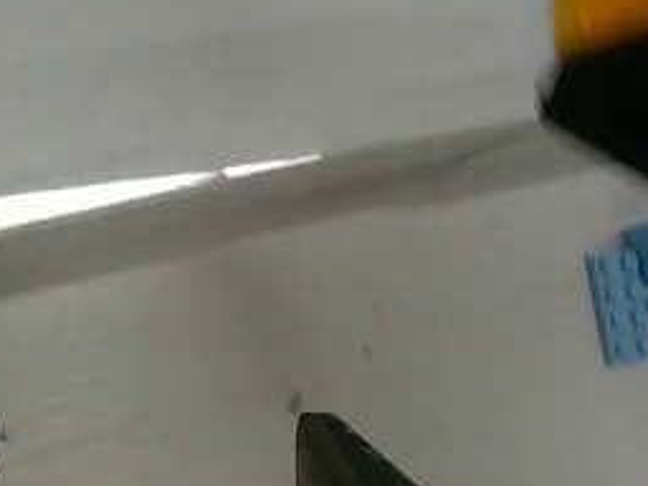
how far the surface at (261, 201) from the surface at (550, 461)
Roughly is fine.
106mm.
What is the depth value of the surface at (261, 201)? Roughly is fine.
244mm.
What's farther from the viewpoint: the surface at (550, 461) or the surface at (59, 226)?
The surface at (550, 461).
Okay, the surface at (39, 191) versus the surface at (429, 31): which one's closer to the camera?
The surface at (39, 191).
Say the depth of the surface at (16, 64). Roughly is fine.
219mm.
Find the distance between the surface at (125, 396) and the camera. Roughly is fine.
218mm.
